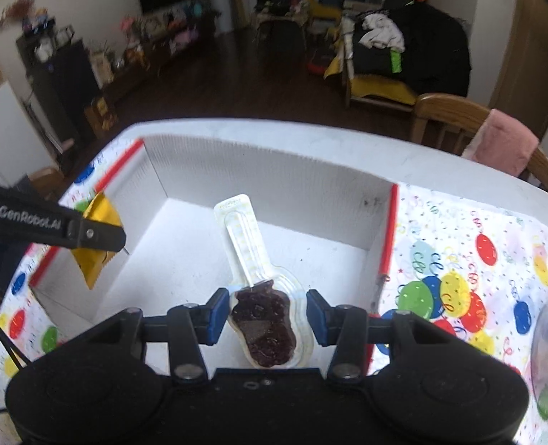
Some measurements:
Give the range difference of the spot at pixel (190, 83) relative to the spot at pixel (162, 218).
A: 1.95 metres
B: 2.74 metres
A
Estimate the distance between the camera and the spot at pixel (401, 75).
A: 1.36 metres
B: 0.94 metres
A
Which object has the greater depth, the spot at pixel (187, 34) or the spot at pixel (465, 227)?
A: the spot at pixel (187, 34)
B: the spot at pixel (465, 227)
A
So how far away from us is the spot at pixel (161, 129) in this picture?
A: 0.47 metres
B: 0.23 metres
C: 0.33 metres
A
What depth would a depth sensor at the camera report for the spot at pixel (300, 43)?
A: 2.82 metres
B: 1.60 metres
A
How far do you reckon the spot at pixel (161, 129) is from the spot at pixel (300, 43)?
A: 6.90 metres
B: 14.99 metres
C: 3.18 metres
D: 1.46 metres
C
How far is the spot at pixel (465, 227) to the spot at pixel (162, 218)?
A: 0.41 metres
B: 0.77 metres
A
